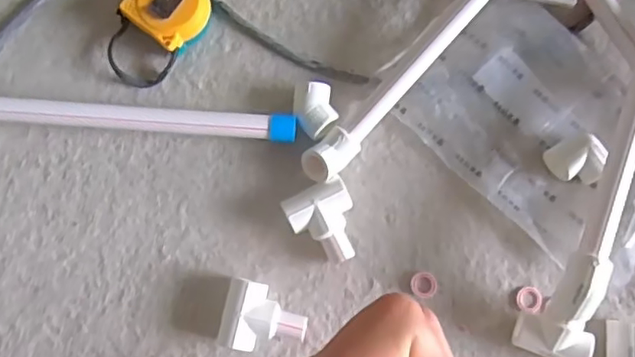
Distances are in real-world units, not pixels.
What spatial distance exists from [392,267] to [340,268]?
0.140 ft

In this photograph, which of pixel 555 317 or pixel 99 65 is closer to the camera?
pixel 555 317

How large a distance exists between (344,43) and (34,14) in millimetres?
280

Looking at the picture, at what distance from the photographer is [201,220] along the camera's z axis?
1.642 ft

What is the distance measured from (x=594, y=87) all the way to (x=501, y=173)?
0.104 metres

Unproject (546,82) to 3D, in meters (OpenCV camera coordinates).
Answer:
(0.198, -0.083, 0.511)

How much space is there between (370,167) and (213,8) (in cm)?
19.8

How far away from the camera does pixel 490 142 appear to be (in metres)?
0.503

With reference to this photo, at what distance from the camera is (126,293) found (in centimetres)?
49.0

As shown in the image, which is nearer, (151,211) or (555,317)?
(555,317)

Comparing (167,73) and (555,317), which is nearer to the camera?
(555,317)

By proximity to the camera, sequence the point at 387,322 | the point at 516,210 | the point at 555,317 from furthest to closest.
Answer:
the point at 516,210 > the point at 555,317 > the point at 387,322

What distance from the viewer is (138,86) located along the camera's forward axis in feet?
1.688

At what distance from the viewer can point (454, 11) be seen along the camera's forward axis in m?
0.479

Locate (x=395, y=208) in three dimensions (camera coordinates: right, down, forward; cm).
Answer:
(6.6, 2.5, 50.1)

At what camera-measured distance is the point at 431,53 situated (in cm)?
48.4

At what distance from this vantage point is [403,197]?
502mm

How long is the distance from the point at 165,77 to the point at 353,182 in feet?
0.622

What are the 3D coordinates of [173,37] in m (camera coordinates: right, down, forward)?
(-0.121, -0.119, 0.487)

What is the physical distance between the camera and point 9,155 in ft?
1.662

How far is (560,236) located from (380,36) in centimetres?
22.7

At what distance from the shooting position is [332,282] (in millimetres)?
491

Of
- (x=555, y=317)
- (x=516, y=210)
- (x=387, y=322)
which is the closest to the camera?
(x=387, y=322)
